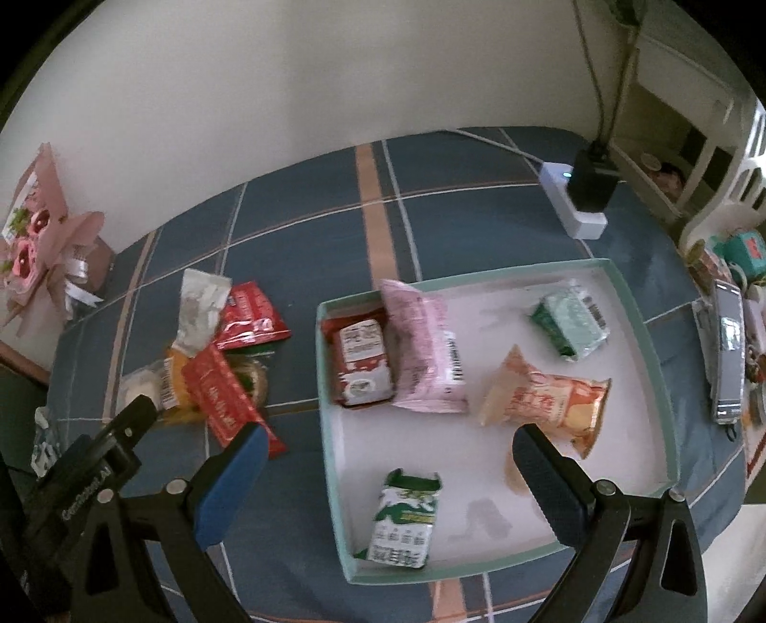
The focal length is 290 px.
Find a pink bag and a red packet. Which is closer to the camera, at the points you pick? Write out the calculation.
Pink bag: pixel (424, 345), depth ≈ 20.1 cm
Red packet: pixel (361, 362), depth ≈ 22.6 cm
Depths: 20.1 < 22.6
Closer: pink bag
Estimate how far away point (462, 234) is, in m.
0.293
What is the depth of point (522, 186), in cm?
31.5
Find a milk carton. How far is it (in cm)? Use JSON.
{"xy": [407, 517], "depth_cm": 17.4}
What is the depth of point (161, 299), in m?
0.340
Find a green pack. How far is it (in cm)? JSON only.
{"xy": [571, 324], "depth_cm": 20.6}
